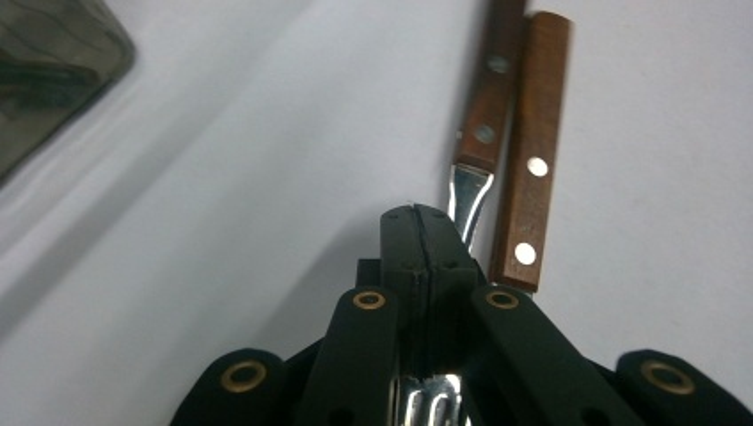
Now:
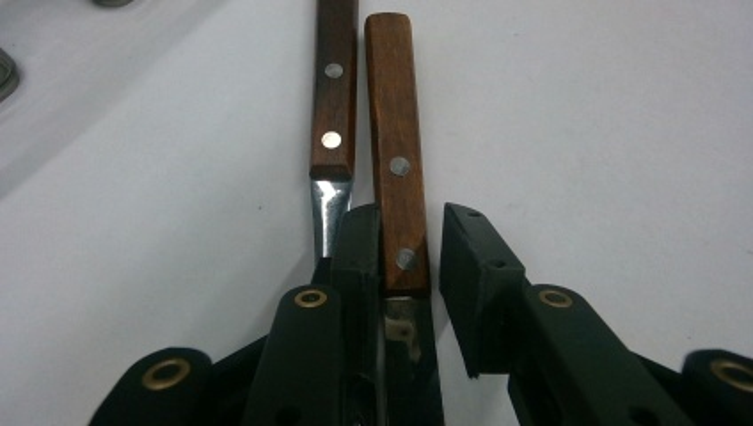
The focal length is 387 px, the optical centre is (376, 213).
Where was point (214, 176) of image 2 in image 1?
[358, 167]
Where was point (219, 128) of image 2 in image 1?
[355, 117]
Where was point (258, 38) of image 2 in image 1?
[378, 18]
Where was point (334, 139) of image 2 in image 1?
[487, 133]
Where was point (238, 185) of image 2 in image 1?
[384, 177]
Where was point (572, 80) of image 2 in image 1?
[682, 77]
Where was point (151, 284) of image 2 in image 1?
[315, 277]
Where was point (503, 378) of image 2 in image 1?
hidden
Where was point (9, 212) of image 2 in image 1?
[156, 202]
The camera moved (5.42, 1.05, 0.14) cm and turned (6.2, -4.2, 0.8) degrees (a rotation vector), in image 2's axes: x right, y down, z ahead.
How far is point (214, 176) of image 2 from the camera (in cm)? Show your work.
In image 1: (358, 167)
Lens distortion: small
Without the rotation = (358, 167) rotated by (-6.2, 4.2, -0.8) degrees = (386, 209)
Disparity in x = 386 - 214 = 172 px
Pixels from centre = 386 - 376 = 10 px
Depth = (focal length × move right - pixels from centre × move ahead) / disparity = (387 × 5.42 - 10 × 0.14) / 172 = (2097.54 - 1.4) / 172 = 2096.14 / 172 = 12.2 cm
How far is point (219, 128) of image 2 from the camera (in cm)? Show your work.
In image 1: (355, 117)
Lens distortion: small
Without the rotation = (355, 117) rotated by (-6.2, 4.2, -0.8) degrees = (383, 161)
Disparity in x = 383 - 219 = 164 px
Pixels from centre = 383 - 376 = 7 px
Depth = (focal length × move right - pixels from centre × move ahead) / disparity = (387 × 5.42 - 7 × 0.14) / 164 = (2097.54 - 0.98) / 164 = 2096.56 / 164 = 12.8 cm
